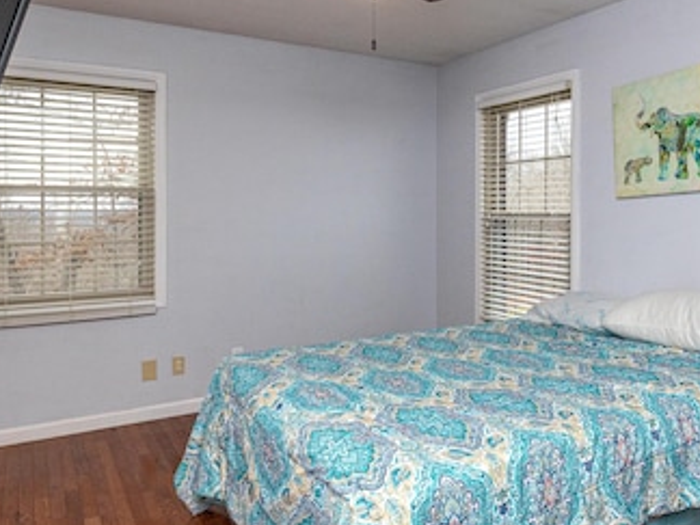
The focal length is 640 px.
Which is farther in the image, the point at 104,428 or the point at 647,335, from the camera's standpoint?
the point at 104,428

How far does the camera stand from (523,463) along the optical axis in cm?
165

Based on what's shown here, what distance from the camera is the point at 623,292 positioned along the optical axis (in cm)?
329

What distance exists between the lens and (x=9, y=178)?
385cm

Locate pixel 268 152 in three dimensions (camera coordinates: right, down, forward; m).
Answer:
(-0.52, -0.76, 4.42)

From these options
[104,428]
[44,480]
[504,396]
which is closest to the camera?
[504,396]

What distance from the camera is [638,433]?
1.83 m

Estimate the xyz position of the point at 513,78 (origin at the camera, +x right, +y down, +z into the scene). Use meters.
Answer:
(1.10, -1.23, 4.08)

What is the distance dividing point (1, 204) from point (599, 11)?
3494mm

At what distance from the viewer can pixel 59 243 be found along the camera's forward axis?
3.98 metres

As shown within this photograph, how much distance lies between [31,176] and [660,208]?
136 inches

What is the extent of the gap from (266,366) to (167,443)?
1.54m

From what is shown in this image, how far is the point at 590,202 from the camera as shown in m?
3.49

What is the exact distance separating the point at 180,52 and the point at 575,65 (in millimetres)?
2442

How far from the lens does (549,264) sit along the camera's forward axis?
3.91m

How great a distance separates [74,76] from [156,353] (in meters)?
1.70

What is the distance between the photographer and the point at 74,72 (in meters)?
3.87

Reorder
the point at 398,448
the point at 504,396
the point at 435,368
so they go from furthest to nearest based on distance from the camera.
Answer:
the point at 435,368 → the point at 504,396 → the point at 398,448

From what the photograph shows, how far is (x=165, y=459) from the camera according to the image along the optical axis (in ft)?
11.8

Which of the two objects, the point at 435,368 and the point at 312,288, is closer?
the point at 435,368

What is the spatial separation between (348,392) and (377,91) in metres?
3.08

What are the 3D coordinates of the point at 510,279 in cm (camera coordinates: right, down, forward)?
(111, 12, 426)

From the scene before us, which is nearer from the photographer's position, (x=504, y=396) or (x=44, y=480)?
(x=504, y=396)
